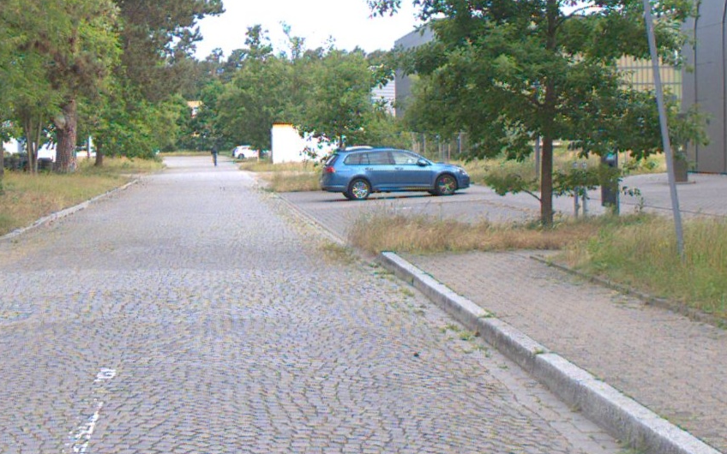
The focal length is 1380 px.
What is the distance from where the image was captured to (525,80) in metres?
19.4

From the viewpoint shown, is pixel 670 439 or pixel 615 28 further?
pixel 615 28

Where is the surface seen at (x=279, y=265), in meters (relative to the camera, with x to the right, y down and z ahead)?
(-1.12, 0.49, 18.28)

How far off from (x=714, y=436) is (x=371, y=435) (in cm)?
177

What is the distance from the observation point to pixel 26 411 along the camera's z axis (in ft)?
26.7

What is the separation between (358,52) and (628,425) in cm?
4533

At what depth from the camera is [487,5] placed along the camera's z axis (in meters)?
20.4

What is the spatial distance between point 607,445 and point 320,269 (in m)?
10.0

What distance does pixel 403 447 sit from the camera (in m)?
7.39

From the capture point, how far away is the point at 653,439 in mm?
7691

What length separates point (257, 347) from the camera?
10.8 m

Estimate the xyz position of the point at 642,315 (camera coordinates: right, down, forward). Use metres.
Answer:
(2.33, 0.70, 12.01)

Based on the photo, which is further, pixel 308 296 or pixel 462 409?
pixel 308 296

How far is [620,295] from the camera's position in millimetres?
13475

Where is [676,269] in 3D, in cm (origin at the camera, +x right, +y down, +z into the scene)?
(293, 37, 1344)

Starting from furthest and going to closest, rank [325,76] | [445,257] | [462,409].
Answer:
1. [325,76]
2. [445,257]
3. [462,409]

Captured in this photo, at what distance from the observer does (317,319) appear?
1293 cm

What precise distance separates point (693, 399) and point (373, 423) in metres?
1.87

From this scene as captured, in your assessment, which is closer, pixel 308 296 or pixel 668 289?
pixel 668 289

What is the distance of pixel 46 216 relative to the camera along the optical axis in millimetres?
31430

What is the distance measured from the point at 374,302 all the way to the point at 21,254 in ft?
28.8

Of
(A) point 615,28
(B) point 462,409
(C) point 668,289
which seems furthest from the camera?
(A) point 615,28

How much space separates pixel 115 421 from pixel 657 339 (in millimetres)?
4589
